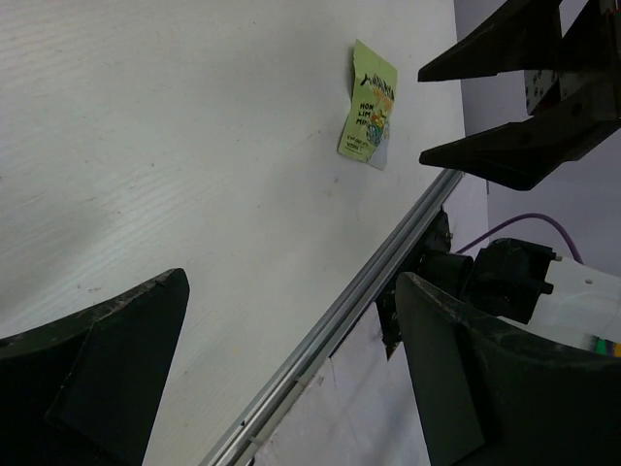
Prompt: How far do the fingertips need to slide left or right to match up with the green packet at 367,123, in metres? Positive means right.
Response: 0.064

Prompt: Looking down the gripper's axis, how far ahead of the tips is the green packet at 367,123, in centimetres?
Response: 22.6

